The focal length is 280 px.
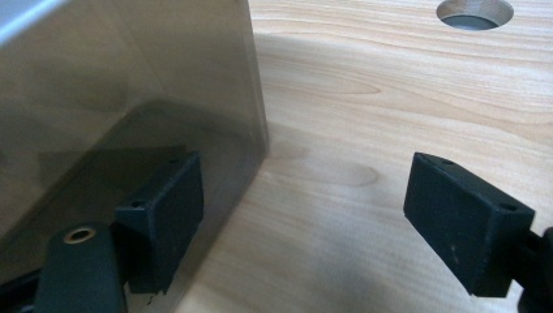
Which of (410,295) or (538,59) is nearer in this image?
(410,295)

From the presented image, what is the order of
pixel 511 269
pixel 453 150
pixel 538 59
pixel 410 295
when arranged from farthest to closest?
pixel 538 59, pixel 453 150, pixel 410 295, pixel 511 269

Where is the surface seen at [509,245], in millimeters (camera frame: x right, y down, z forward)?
(54, 21, 65)

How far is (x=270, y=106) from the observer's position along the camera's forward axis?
0.641 feet

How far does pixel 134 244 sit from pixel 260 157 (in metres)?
0.108

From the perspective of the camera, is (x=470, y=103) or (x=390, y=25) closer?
(x=470, y=103)

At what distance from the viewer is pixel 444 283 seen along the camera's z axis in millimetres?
117

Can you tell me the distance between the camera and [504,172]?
0.139 metres

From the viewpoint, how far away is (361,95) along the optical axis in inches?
7.31

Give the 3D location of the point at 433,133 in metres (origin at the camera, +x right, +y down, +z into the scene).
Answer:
(0.089, -0.013, 0.159)

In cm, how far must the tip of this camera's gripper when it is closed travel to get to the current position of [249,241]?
5.2

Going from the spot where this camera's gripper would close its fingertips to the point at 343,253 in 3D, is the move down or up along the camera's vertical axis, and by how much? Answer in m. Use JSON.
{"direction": "down", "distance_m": 0.039}

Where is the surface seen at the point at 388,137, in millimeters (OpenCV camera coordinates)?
(65, -11, 163)

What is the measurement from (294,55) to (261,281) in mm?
167

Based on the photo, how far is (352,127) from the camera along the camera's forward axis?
0.172m

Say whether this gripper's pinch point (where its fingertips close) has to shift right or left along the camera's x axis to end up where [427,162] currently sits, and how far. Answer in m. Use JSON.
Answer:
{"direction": "right", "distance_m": 0.039}

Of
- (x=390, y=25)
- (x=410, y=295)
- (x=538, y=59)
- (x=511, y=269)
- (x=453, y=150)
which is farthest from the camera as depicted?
(x=390, y=25)

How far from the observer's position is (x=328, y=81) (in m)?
0.200

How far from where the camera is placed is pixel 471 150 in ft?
0.489

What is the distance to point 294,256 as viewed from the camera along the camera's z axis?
134 mm

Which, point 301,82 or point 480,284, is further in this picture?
point 301,82

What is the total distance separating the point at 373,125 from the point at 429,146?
3.3 cm

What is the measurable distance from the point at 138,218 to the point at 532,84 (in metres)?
0.218

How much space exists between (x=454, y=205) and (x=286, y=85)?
15.0cm

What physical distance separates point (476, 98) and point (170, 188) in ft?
0.591

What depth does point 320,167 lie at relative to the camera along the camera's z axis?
0.160 meters

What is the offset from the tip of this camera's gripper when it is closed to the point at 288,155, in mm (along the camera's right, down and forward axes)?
(-1, -7, 56)
